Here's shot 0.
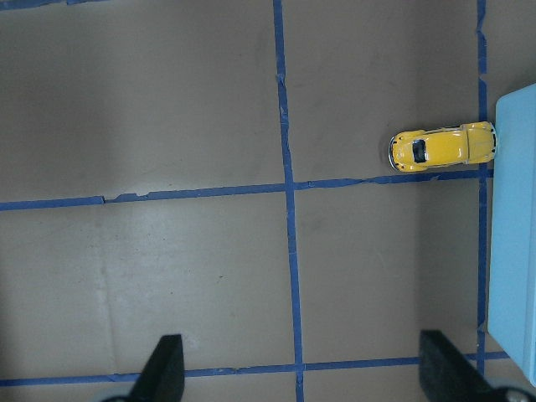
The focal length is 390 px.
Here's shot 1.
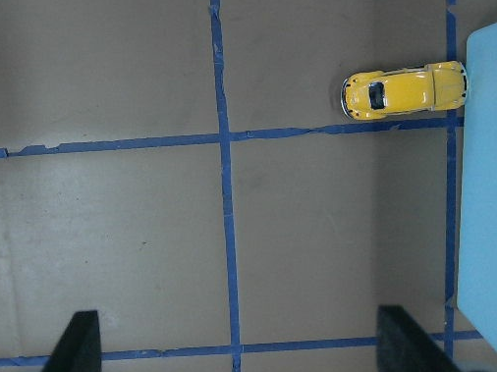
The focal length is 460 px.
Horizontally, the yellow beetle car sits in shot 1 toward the right.
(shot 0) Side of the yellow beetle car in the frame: right.
